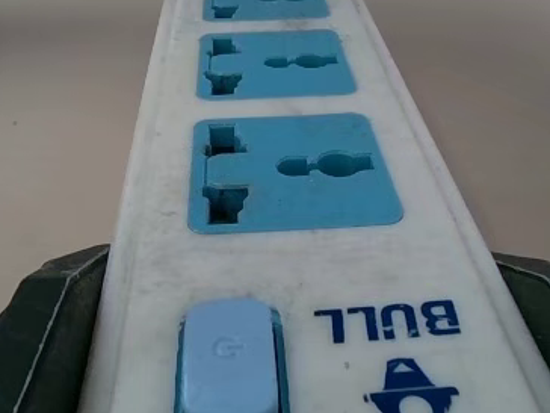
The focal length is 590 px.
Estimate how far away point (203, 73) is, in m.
0.13
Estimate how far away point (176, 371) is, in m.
0.07
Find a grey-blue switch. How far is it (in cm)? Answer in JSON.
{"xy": [227, 369], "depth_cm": 6.7}
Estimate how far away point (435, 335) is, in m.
0.07
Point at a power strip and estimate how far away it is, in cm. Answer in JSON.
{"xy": [286, 241], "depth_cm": 8.6}
